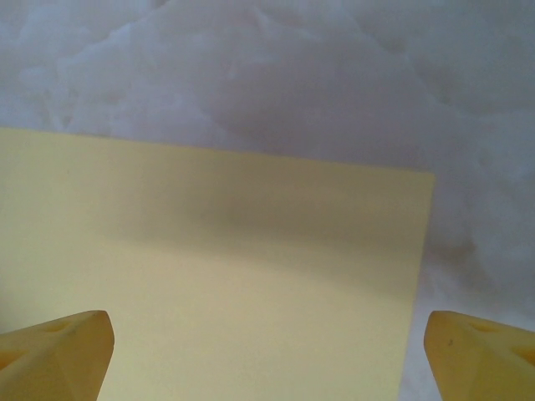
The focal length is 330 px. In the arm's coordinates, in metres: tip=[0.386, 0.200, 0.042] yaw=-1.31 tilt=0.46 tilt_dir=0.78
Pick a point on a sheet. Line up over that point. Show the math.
Sheet: at (217, 267)
Going straight down, the gripper lands at: (289, 293)
Offset right in the picture ≈ -0.028 m
Offset up in the picture ≈ 0.008 m
Picture right, in the arm's axes = (cos(yaw), sin(yaw)) = (cos(-1.31), sin(-1.31)) = (0.258, -0.966)
Picture up, in the arm's axes = (-sin(yaw), cos(yaw)) = (0.966, 0.258)
Move = offset right * picture right + offset up * picture up = -0.028 * (0.258, -0.966) + 0.008 * (0.966, 0.258) = (0.001, 0.029) m
Target = tip + move = (0.386, 0.200) + (0.001, 0.029) = (0.387, 0.229) m
Distance to move = sqrt(0.001^2 + 0.029^2) = 0.029 m
Lined up already (within 0.02 m)? 0.029 >= 0.02, so no
